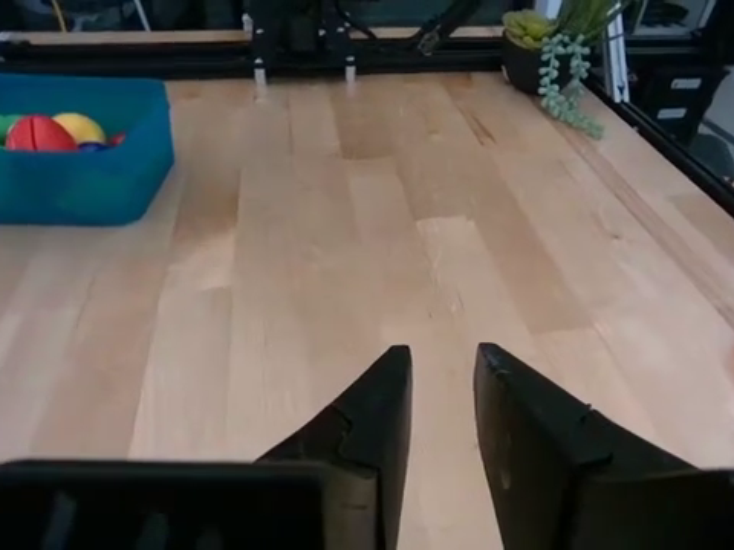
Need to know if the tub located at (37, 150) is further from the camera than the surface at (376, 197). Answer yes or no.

No

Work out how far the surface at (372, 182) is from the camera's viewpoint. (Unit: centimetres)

Looks like 43.9 centimetres.

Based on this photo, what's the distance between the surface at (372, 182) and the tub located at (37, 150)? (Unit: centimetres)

Roughly 24.5 centimetres in a straight line.

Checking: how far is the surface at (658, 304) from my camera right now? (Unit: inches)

The surface at (658, 304) sits about 13.0 inches away.

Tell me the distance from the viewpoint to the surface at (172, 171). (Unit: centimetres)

It's roughly 44.9 centimetres from the lens.

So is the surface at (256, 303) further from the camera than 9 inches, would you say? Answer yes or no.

Yes

